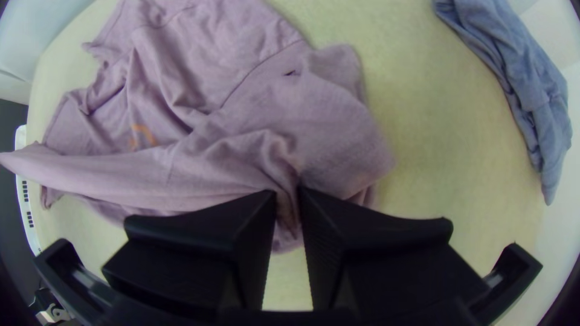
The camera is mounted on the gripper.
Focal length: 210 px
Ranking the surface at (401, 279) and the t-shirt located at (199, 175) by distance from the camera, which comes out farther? the t-shirt located at (199, 175)
